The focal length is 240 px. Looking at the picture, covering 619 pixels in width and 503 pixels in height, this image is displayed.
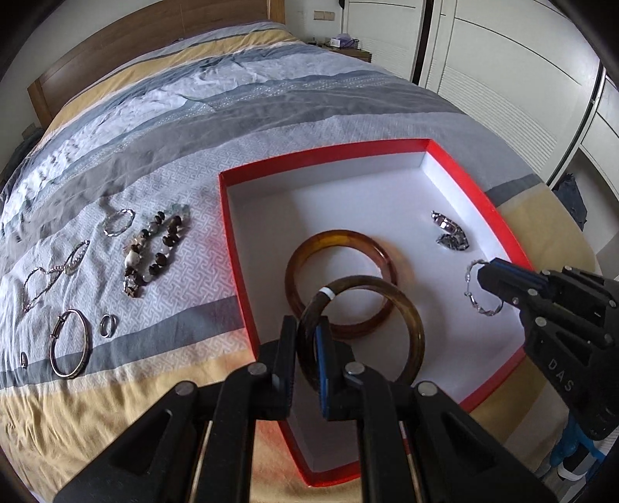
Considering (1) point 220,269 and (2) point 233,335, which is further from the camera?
(1) point 220,269

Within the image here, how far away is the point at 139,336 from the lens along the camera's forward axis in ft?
0.45

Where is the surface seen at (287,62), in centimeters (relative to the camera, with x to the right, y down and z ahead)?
(-5.5, -57.6, 51.4)

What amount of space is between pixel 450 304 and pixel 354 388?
0.12m

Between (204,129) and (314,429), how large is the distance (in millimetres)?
349

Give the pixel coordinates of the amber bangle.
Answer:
(306,255)

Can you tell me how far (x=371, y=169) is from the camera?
0.682 ft

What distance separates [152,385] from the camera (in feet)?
0.39

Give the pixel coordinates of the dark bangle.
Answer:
(410, 317)

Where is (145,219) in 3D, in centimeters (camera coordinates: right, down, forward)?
(-15.5, -3.9, 18.9)

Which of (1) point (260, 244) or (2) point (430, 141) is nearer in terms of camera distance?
(1) point (260, 244)

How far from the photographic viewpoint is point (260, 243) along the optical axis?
17.3 cm

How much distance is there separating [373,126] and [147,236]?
11.20 inches

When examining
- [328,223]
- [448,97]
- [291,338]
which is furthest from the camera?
[448,97]

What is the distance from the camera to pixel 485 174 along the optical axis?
0.23 meters

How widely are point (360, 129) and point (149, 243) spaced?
0.26 meters

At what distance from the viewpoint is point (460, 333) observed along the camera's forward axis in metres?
0.14

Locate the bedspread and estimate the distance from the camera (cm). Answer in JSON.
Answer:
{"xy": [163, 128], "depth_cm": 29.5}

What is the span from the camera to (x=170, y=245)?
0.562ft

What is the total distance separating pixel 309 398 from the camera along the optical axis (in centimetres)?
12.1
